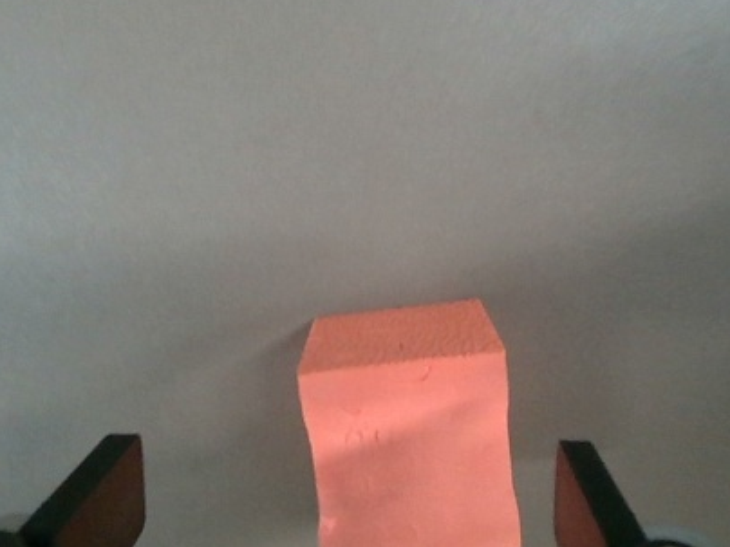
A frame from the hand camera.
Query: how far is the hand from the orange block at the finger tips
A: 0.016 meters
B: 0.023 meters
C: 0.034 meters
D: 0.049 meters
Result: C
